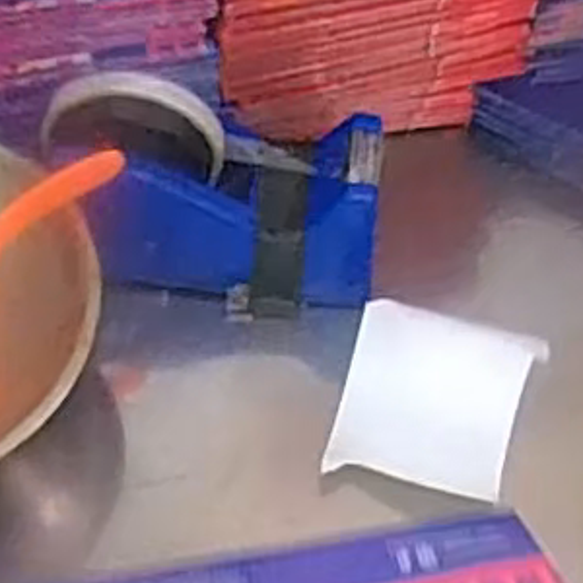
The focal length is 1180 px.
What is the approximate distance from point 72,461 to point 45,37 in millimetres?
205

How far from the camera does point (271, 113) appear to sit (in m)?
0.614

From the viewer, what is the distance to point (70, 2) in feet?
1.734

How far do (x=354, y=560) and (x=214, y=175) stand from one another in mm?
244

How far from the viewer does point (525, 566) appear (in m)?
0.348

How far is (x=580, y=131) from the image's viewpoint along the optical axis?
62.8cm

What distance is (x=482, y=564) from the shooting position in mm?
350

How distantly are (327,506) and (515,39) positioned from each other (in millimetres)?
262

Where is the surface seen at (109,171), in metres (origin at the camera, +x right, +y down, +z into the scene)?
(-0.078, -0.051, 0.514)

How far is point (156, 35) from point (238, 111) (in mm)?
70

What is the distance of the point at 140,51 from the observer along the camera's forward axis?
0.561 metres

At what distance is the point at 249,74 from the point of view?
0.592m

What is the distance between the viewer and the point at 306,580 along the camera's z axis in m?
0.346

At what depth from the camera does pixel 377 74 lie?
2.026 ft

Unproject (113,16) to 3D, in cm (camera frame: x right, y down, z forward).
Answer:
(-8.0, -12.2, 54.3)

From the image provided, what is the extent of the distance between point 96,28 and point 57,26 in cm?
1.8

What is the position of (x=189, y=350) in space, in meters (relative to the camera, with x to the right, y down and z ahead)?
(-0.051, 0.030, 0.585)
